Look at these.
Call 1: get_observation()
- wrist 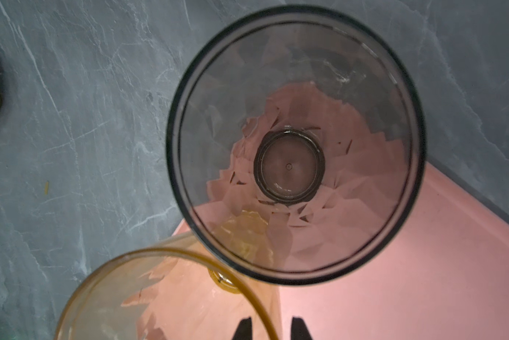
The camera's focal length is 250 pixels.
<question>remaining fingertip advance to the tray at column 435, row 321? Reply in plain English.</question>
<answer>Something like 0.085 m.</answer>
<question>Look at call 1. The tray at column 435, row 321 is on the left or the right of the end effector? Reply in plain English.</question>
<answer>Looks like right.</answer>
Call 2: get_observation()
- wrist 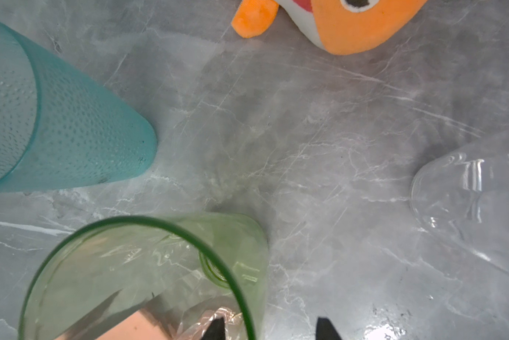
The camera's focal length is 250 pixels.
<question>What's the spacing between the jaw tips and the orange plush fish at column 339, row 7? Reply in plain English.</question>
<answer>approx 0.171 m</answer>
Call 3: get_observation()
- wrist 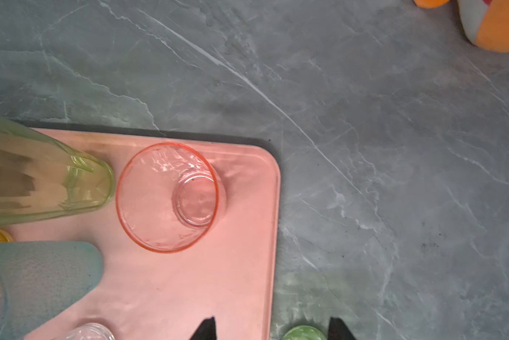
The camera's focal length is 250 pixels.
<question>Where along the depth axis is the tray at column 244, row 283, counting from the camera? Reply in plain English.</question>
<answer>0.284 m from the camera.</answer>
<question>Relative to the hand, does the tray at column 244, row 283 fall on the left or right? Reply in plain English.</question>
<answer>Left!</answer>
